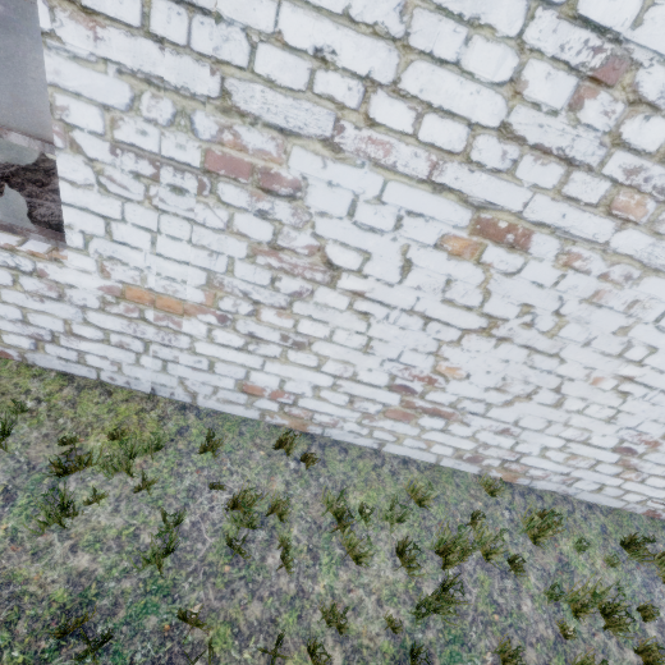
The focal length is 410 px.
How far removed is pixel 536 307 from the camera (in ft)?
12.5

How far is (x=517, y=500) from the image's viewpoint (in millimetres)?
5801

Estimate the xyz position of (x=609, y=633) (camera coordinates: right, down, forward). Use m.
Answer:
(3.29, 3.54, 4.89)

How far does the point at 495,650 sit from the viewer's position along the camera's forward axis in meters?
4.37

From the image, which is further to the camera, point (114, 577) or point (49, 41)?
point (114, 577)

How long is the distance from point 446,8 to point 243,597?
5104 millimetres

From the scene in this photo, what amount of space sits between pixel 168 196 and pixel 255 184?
762 millimetres

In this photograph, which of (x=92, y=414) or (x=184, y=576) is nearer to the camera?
(x=184, y=576)

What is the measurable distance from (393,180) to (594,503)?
598 cm

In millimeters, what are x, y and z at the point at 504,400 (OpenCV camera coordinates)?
(2047, 795, 4781)

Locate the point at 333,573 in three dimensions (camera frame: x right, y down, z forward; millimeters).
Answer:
(28, 2521, 4517)

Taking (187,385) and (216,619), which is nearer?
(216,619)

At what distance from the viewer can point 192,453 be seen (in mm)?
4966

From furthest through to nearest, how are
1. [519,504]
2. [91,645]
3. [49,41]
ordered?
1. [519,504]
2. [91,645]
3. [49,41]

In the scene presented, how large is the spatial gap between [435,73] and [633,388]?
402 centimetres

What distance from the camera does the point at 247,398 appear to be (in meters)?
5.20

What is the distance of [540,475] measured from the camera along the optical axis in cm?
579

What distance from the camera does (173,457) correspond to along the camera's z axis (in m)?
4.88

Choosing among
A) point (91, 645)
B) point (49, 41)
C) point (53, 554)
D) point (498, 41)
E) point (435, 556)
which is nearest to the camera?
point (498, 41)

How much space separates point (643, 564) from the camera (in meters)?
5.68

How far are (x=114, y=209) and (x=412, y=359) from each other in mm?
3195

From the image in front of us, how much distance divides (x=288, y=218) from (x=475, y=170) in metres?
1.56

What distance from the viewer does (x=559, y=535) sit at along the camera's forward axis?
5613 millimetres
